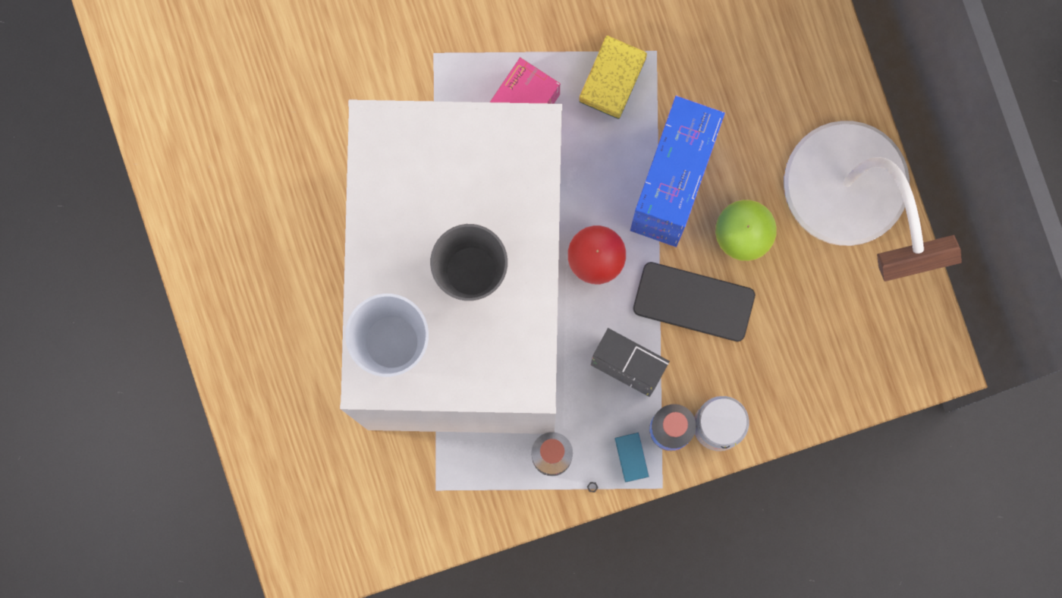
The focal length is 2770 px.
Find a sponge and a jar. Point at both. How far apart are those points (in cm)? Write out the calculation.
Sponge: at (612, 77), depth ≈ 354.2 cm
Jar: at (721, 423), depth ≈ 343.5 cm
Difference in the image plane ≈ 45.8 cm
Depth difference = 354.2 − 343.5 = 10.7 cm
Distance = √(difference in the image plane² + depth difference²) = √(45.8² + 10.7²) = 47.0 cm
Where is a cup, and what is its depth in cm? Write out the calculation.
Position in the image: (469, 262)
Edges: (430, 262), (507, 262)
Span in pixels = 507 − 430 = 77 px
Real span ≈ 8.4 cm
Depth = focal length × real span ÷ span in pixels = 2770 × 8.4 ÷ 77 = 302.2 cm
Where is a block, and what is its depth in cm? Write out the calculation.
Position in the image: (631, 457)
Edges: (626, 435), (637, 480)
Span in pixels = √((637 − 626)² + (480 − 435)²) = 46 px
Real span ≈ 5.8 cm
Depth = focal length × real span ÷ span in pixels = 2770 × 5.8 ÷ 46 = 349.3 cm
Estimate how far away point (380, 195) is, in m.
3.077
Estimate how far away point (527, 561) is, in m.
4.286
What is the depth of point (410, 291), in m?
3.066
